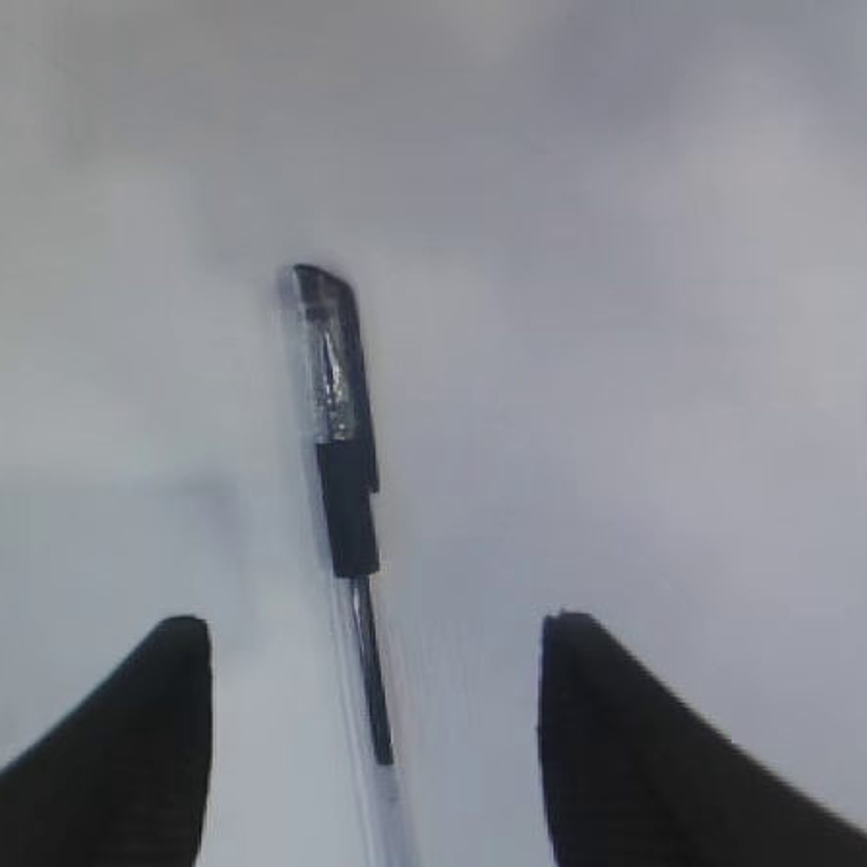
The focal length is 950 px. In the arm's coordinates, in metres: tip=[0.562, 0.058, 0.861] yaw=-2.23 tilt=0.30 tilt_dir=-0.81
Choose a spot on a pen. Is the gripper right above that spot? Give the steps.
Pen: at (343, 504)
Where the gripper would land: (355, 556)
Gap right in the image ≈ -0.003 m
Gap up in the image ≈ 0.012 m
Image right, in the arm's axes = (cos(yaw), sin(yaw)) = (cos(-2.23), sin(-2.23)) = (-0.612, -0.790)
Image up, in the arm's axes = (-sin(yaw), cos(yaw)) = (0.790, -0.612)
Move = gap right * image right + gap up * image up = -0.003 * (-0.612, -0.790) + 0.012 * (0.790, -0.612) = (0.011, -0.005) m
Target = tip + move = (0.562, 0.058) + (0.011, -0.005) = (0.573, 0.053) m
Length of the move = sqrt(0.011^2 + (-0.005)^2) = 0.012 m
Lined up (within 0.02 m)? 0.012 < 0.02, so yes
